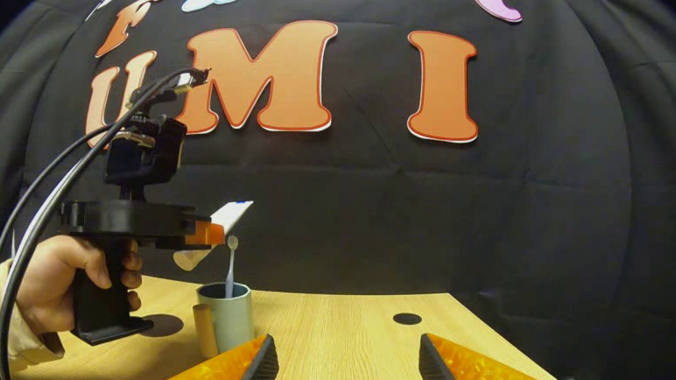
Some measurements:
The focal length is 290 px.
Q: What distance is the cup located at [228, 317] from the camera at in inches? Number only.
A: 11.8
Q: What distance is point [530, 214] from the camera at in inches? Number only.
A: 20.9
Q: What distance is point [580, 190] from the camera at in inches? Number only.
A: 19.5
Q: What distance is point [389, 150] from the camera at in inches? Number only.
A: 21.1
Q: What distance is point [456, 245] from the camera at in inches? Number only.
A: 21.8
